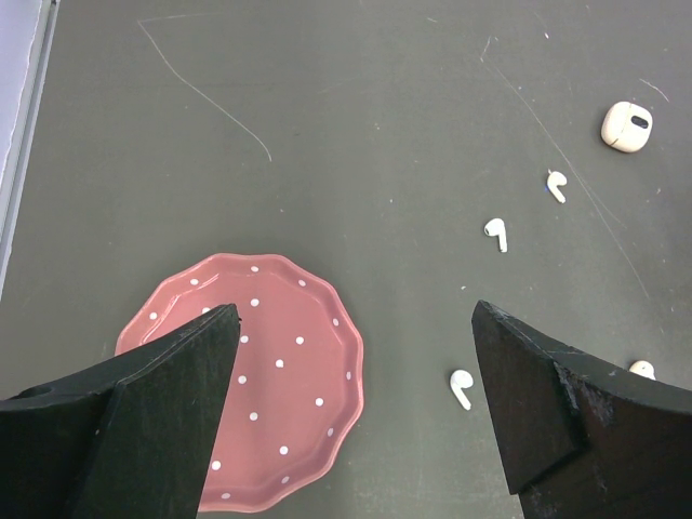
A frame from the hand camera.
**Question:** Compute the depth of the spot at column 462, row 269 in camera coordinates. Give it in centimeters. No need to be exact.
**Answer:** 39 cm

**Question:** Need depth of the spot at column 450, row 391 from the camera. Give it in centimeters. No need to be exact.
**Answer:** 35 cm

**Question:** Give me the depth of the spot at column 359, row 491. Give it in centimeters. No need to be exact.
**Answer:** 32 cm

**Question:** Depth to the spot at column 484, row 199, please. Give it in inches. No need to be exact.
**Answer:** 16 in

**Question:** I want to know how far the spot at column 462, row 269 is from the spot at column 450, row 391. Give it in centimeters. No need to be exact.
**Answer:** 11 cm

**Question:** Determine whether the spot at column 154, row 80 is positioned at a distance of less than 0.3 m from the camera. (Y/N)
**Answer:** N

